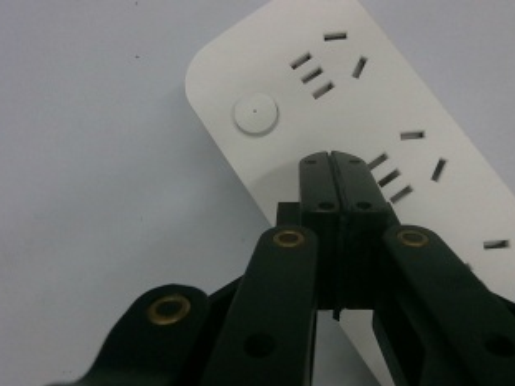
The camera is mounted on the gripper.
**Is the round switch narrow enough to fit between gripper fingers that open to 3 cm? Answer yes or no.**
Yes.

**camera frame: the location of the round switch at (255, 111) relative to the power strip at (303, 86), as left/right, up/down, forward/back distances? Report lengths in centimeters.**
1.6 cm left, then 0.9 cm down, then 0.3 cm back.

